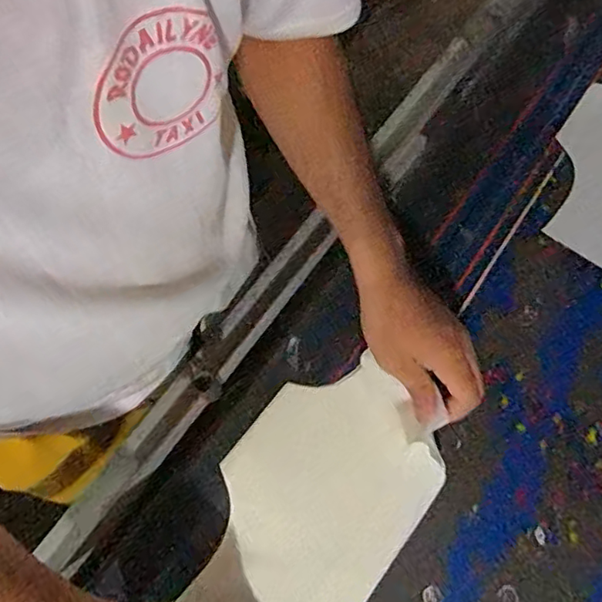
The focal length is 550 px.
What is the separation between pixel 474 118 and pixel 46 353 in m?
0.526

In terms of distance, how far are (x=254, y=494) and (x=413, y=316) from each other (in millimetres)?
222

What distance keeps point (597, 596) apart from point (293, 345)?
1.098 ft

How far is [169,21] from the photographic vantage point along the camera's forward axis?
0.232 meters

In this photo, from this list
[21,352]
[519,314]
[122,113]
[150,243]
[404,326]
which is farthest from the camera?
[519,314]

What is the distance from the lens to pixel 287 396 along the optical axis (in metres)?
0.545

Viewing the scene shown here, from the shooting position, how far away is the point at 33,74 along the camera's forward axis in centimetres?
20.6

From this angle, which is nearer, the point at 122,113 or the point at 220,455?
the point at 122,113

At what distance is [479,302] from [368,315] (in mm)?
161

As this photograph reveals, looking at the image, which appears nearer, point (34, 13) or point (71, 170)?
point (34, 13)

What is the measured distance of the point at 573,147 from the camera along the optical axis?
0.607 m

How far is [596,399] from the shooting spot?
0.535 meters

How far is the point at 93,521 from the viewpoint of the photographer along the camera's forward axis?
526mm

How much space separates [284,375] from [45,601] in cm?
25.6

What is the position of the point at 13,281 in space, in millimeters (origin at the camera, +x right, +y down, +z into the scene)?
(-143, -11, 277)

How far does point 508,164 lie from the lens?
0.610 m

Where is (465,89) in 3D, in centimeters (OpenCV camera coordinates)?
(20.1, -25.8, 63.9)

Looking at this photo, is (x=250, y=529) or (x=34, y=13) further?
(x=250, y=529)

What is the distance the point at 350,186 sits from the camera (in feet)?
1.470

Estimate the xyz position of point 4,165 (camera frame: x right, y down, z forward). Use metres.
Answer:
(-0.123, -0.057, 0.225)

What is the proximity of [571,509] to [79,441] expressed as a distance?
0.488 metres

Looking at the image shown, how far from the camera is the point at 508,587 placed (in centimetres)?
49.3

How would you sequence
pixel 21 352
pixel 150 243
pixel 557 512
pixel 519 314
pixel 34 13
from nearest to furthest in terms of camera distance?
pixel 34 13, pixel 21 352, pixel 150 243, pixel 557 512, pixel 519 314
